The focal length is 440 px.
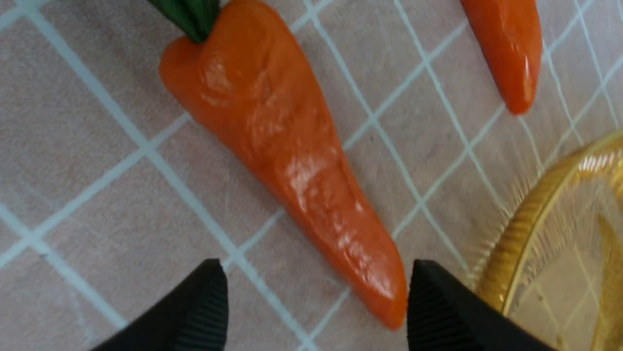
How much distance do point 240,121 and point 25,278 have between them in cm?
7.7

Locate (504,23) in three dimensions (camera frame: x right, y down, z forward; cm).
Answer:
(9.1, -7.5, 21.1)

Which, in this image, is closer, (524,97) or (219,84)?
(219,84)

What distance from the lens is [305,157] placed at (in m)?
0.143

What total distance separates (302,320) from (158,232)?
7.0 cm

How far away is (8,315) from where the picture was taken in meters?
0.127

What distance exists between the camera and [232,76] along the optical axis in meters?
0.125

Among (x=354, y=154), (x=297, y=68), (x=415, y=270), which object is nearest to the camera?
(x=415, y=270)

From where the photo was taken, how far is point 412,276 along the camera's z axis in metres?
0.117

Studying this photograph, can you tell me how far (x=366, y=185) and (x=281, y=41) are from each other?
0.272ft

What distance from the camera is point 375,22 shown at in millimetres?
191

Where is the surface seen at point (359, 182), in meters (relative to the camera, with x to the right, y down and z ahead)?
(0.020, 0.001, 0.192)

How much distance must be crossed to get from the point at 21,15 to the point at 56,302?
8.3 cm

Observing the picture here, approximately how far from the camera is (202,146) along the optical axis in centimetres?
15.2

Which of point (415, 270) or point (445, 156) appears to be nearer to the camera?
point (415, 270)

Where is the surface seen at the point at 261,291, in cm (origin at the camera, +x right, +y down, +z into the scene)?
(-2.0, 4.3, 17.0)

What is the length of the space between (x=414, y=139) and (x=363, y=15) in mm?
61

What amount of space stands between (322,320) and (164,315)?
0.368 feet

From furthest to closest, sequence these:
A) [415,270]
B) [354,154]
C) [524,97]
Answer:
1. [524,97]
2. [354,154]
3. [415,270]

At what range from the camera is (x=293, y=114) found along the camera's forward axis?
0.446 ft

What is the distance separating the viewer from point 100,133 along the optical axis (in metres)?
0.135

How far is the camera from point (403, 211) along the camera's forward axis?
0.680ft

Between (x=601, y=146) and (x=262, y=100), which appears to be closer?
(x=262, y=100)
